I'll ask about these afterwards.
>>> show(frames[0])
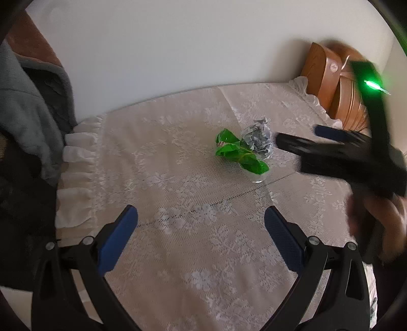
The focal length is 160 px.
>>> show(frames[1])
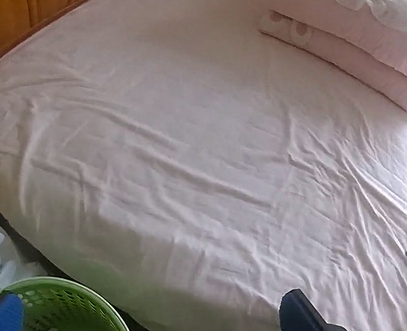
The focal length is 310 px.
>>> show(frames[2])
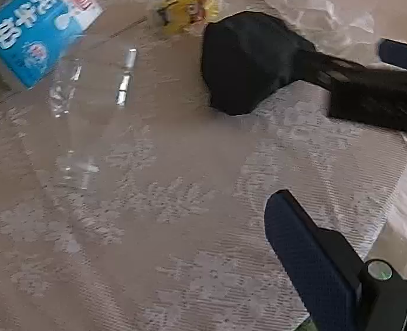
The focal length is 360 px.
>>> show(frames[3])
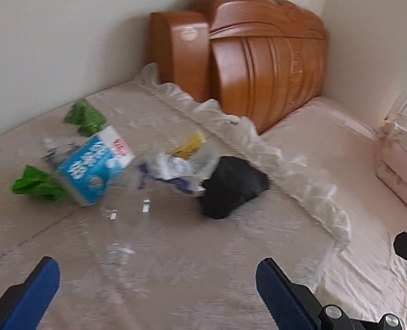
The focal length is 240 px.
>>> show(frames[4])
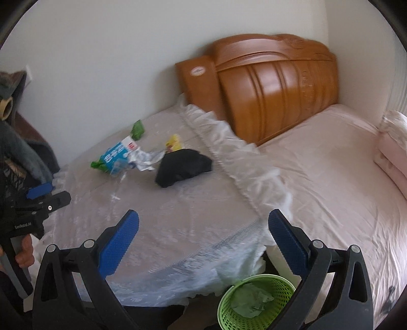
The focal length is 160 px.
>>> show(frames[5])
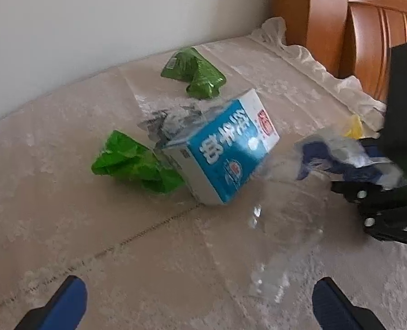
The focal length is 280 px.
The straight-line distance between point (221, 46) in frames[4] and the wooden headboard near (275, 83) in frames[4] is 32.8 cm.
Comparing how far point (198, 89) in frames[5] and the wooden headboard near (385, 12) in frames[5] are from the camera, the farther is the wooden headboard near (385, 12) in frames[5].
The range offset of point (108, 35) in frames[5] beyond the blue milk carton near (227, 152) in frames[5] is 15.6 cm.
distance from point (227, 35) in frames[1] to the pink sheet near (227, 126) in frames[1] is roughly 41.6 cm
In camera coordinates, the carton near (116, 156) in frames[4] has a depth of 39.1 cm.
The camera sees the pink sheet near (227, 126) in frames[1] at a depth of 68.0 cm.
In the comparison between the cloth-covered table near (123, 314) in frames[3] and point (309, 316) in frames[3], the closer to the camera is point (309, 316) in frames[3].
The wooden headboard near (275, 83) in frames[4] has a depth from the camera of 64.8 cm.
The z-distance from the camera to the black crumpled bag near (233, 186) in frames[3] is 33.1 cm.
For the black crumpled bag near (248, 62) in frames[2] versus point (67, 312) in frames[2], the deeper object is the black crumpled bag near (248, 62) in frames[2].
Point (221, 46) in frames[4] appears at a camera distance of 50.4 cm.
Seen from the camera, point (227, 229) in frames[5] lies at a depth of 24.9 cm.
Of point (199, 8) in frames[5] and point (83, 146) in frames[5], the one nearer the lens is point (83, 146) in frames[5].
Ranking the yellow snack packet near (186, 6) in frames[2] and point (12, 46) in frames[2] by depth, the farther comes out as the yellow snack packet near (186, 6) in frames[2].
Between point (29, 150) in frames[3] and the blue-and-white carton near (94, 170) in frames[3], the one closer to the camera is the blue-and-white carton near (94, 170) in frames[3].
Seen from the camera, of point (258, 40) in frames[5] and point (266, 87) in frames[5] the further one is point (258, 40) in frames[5].
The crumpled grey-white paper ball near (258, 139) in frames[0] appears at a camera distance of 23.8 cm.
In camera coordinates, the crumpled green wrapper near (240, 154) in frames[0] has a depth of 23.1 cm.
